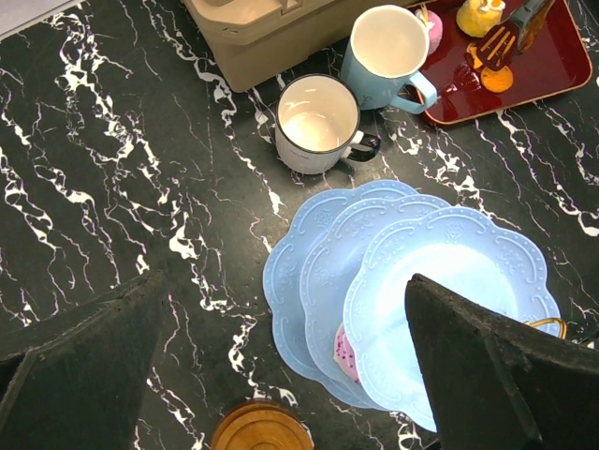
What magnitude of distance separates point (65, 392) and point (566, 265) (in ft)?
1.926

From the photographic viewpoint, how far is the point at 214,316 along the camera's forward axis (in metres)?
0.479

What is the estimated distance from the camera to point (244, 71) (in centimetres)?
46.1

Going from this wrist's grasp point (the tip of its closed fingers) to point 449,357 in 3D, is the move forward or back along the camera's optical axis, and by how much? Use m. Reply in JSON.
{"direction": "back", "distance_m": 0.042}

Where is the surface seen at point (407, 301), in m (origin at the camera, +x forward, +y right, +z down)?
(0.148, 0.039, 0.028)

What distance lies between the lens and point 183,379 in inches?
18.38

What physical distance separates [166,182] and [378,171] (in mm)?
267

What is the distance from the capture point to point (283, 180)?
50.8 cm

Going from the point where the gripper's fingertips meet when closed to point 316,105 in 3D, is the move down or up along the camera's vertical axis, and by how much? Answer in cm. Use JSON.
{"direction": "up", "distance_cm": 14.4}

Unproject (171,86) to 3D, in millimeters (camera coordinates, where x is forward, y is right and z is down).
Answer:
(514, -163, -177)

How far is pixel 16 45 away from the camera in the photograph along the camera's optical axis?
0.507 m

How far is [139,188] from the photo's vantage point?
493 mm

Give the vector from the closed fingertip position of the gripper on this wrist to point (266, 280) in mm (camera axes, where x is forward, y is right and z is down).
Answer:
(319, -33, 45)

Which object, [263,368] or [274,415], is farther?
[263,368]

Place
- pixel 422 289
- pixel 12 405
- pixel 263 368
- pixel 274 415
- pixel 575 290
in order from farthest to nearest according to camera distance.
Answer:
pixel 575 290
pixel 263 368
pixel 274 415
pixel 422 289
pixel 12 405

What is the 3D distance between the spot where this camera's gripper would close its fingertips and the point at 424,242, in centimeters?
17.1

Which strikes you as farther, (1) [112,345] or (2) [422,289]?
(2) [422,289]

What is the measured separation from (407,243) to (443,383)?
18.2 centimetres

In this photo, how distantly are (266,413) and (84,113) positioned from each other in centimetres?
42.1

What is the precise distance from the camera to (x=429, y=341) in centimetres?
12.4

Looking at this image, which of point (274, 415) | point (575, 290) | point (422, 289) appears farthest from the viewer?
point (575, 290)

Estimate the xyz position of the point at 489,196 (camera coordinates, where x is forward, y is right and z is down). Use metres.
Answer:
(0.525, 0.245, -0.037)

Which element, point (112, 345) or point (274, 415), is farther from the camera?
point (274, 415)

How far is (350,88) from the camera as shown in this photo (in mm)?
474

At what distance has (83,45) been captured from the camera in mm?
513

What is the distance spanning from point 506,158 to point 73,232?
21.87 inches

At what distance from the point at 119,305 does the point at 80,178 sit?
17.69 inches
